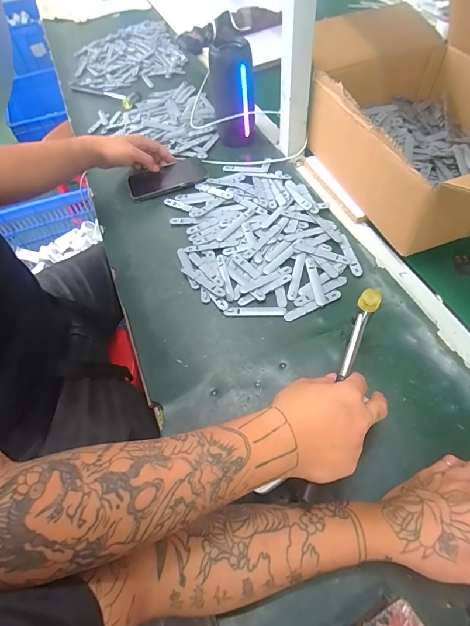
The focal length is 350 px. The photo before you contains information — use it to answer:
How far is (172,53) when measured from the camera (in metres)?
1.10

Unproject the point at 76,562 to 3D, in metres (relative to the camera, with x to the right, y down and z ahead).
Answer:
(-0.108, 0.170, 0.242)

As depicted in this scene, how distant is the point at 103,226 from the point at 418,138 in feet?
2.03

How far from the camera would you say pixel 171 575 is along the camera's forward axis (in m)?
0.32

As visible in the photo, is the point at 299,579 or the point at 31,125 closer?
the point at 299,579

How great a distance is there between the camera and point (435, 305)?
1.737 ft

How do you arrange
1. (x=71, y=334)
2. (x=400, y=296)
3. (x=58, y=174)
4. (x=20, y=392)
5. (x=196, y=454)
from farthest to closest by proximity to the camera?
(x=58, y=174) > (x=71, y=334) > (x=400, y=296) > (x=20, y=392) > (x=196, y=454)

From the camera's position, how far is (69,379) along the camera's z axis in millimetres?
547

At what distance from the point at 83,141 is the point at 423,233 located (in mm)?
615

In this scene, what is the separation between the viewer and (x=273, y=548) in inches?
13.10

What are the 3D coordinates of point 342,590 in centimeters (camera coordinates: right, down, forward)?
(10.9, 28.0, 35.8)

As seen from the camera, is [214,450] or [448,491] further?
[448,491]

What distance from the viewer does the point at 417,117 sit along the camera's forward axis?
0.71m

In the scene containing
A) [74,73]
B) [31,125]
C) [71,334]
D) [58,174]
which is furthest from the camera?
[31,125]

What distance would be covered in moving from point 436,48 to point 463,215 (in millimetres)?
402

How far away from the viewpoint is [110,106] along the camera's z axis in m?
0.96

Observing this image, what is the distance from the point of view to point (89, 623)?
0.827 ft

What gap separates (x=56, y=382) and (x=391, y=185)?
0.57m

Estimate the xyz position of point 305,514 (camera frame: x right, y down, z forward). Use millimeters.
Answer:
(70, 201, 354)

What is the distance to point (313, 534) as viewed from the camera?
338 mm

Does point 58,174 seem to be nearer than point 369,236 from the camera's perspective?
No

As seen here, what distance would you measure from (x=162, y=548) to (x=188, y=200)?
0.58 metres

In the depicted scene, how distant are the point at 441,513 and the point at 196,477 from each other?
0.789 ft
